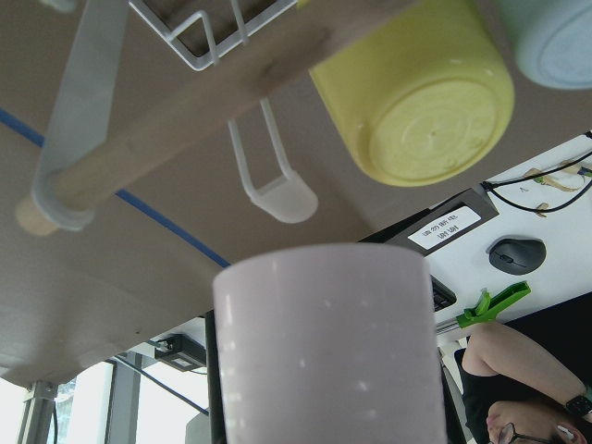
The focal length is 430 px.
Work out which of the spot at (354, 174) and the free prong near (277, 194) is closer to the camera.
the free prong near (277, 194)
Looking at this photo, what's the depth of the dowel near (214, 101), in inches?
4.1 inches
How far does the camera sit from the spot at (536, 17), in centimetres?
12.8 centimetres
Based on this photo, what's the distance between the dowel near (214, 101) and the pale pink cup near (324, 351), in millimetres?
65 millimetres
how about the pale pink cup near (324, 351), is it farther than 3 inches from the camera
yes
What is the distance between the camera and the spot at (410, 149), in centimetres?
15.0 centimetres
